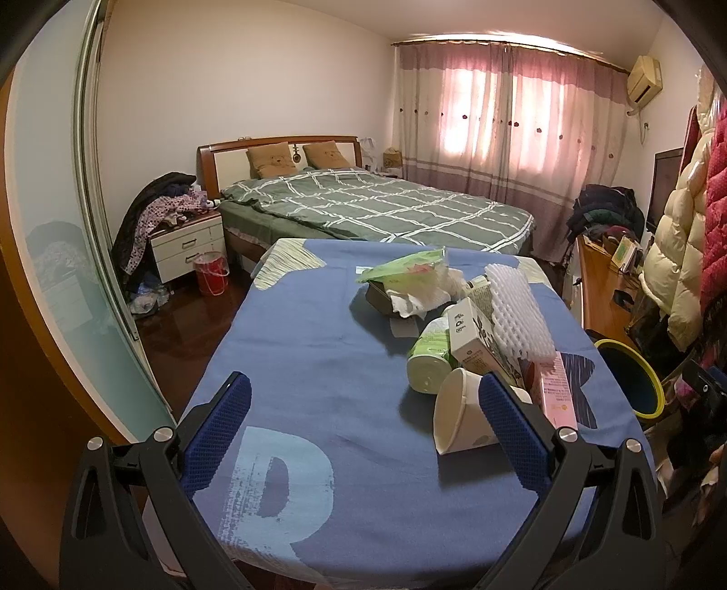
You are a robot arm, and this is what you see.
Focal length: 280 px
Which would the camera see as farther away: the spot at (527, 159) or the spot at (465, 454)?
The spot at (527, 159)
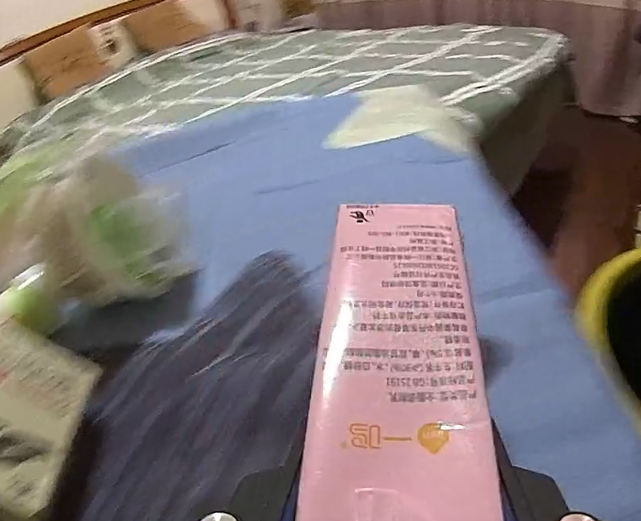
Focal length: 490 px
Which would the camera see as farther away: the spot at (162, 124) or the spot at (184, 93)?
The spot at (184, 93)
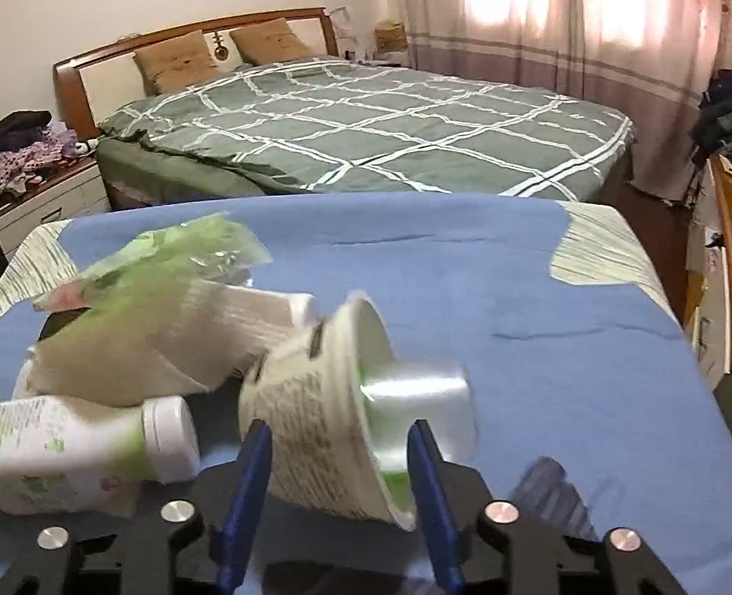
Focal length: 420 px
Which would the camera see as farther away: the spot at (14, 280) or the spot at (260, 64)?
The spot at (260, 64)
